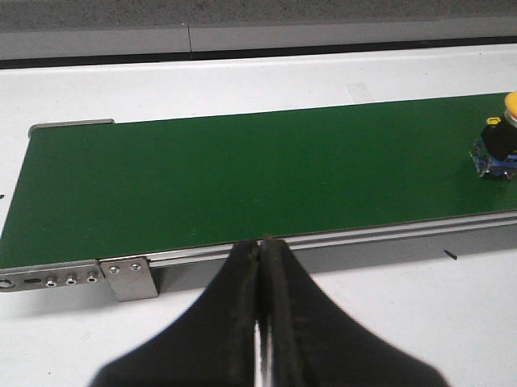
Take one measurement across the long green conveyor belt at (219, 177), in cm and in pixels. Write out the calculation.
Actual span ≈ 40.6 cm
Opposite edges: (13, 199), (468, 152)
Span in pixels = √((468 − 13)² + (199 − 152)²) = 457 px
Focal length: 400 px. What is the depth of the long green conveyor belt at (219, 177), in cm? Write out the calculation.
Depth = focal length × actual span / span in pixels = 400 × 40.6 / 457 = 35.5 cm
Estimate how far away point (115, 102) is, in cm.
51.1
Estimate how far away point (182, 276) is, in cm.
36.3
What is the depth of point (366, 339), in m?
0.066
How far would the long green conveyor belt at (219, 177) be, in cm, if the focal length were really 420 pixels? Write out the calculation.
Depth = focal length × actual span / span in pixels = 420 × 40.6 / 457 = 37.3 cm
